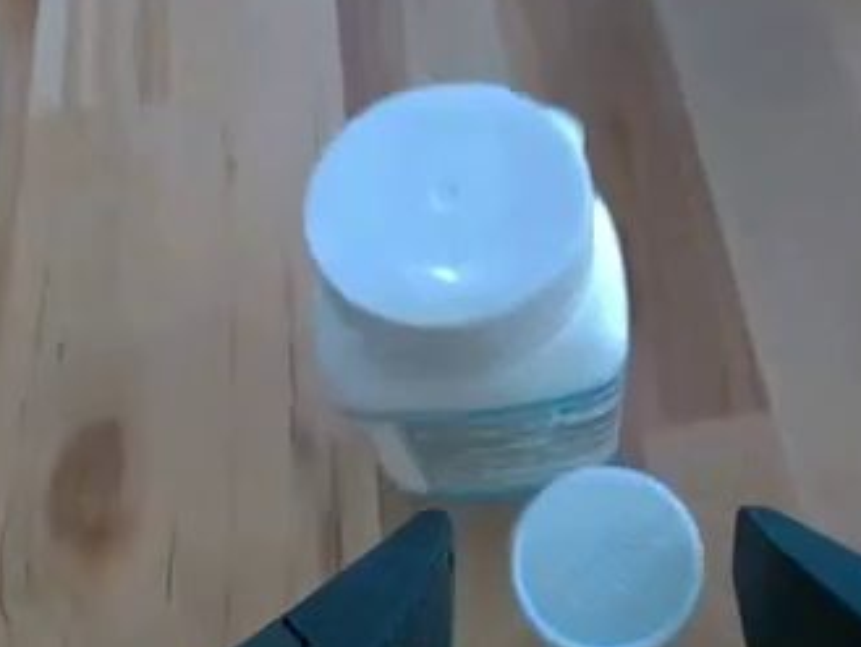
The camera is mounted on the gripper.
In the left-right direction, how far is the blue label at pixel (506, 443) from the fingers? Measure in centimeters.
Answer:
Maybe 1.4 cm left.
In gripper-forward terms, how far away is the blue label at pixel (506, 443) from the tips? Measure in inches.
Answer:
Something like 1.5 in.
